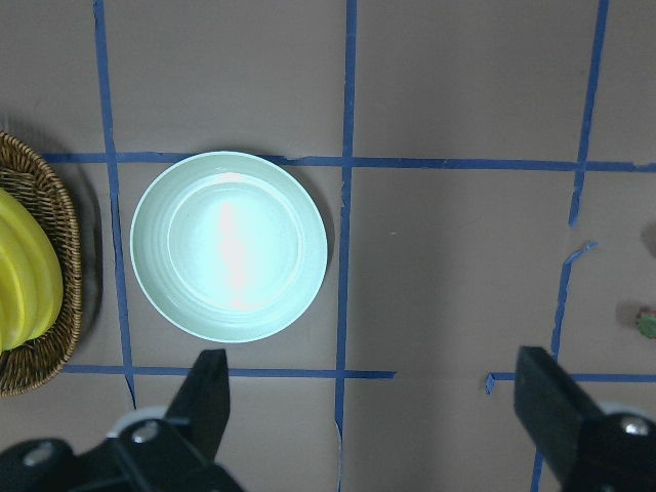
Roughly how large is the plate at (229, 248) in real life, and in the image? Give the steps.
Real size ≈ 19.6 cm
Edge pixels: (130, 247), (326, 247)
Apparent size = 326 - 130 = 196 px
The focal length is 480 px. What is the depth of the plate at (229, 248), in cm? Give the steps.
Depth = focal length × real size / apparent size = 480 × 19.6 / 196 = 48.0 cm
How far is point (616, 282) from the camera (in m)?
0.52
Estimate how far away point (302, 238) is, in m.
0.49
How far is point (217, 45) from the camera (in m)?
0.46
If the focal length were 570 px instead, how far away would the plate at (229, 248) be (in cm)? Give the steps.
Depth = focal length × real size / apparent size = 570 × 19.6 / 196 = 57.0 cm
